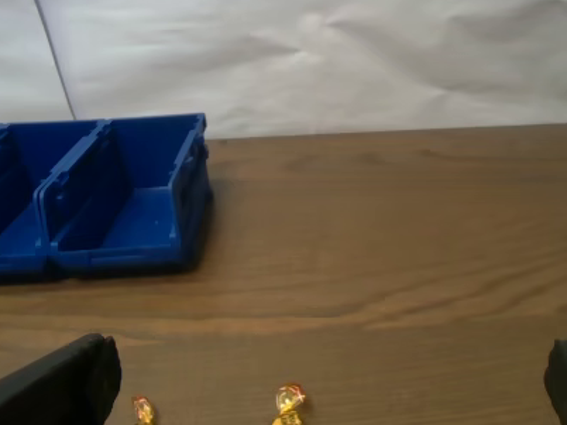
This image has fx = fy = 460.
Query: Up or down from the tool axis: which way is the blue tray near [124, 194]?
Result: down
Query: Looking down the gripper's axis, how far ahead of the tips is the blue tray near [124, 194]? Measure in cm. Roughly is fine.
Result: 34 centimeters
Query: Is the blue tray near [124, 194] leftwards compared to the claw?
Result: yep
